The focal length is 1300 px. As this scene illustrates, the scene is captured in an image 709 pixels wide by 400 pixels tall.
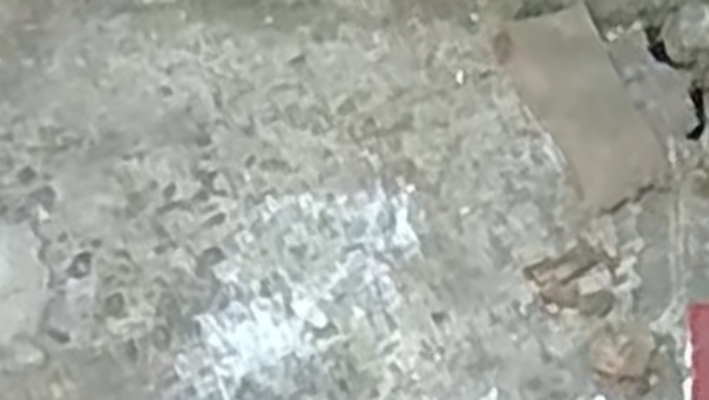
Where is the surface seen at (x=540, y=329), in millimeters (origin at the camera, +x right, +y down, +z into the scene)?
(110, 77, 765)

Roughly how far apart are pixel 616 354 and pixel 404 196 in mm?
175

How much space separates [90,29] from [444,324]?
373 millimetres

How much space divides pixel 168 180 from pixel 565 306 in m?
0.28

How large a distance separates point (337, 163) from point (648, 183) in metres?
0.20

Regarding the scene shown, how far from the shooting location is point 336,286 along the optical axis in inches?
31.34

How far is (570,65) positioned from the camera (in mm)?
890

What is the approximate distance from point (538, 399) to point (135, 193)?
298 millimetres

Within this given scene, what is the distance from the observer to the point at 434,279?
79.5 cm

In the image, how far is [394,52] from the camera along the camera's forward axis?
0.93 metres

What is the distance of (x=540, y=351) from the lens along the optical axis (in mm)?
754

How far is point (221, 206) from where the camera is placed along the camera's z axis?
0.85m

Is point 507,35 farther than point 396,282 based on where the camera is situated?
Yes

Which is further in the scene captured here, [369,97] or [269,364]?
[369,97]

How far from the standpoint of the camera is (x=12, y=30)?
3.224 feet

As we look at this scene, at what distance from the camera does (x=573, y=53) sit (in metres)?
0.90

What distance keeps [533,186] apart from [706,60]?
16.0cm

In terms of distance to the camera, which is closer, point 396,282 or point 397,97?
point 396,282

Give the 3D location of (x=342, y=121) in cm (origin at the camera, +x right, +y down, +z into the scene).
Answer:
(-0.8, -5.3, 89.0)

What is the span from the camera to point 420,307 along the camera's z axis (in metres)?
0.78

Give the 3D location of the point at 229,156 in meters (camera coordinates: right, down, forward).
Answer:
(-0.082, -0.029, 0.875)
